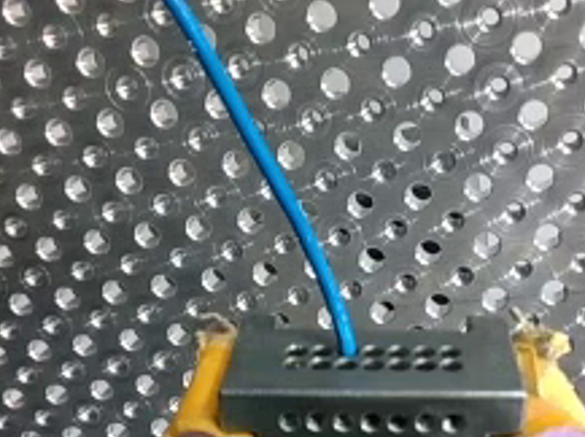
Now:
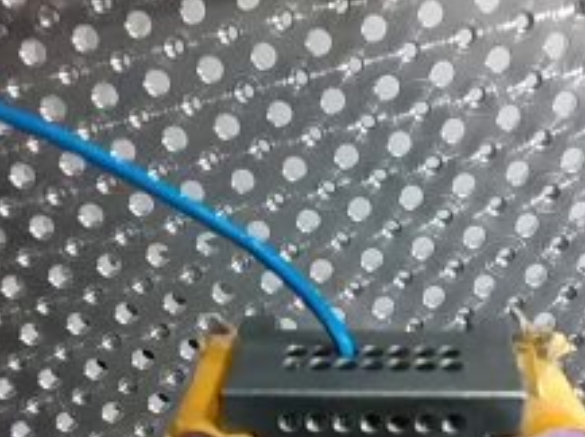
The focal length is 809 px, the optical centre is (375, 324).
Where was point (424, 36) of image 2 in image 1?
out of view
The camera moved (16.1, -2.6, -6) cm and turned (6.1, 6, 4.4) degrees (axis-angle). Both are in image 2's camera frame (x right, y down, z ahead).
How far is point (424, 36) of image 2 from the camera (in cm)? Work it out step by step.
In image 1: out of view, so can't triangulate
Depth by eye ≈ 28.7 cm
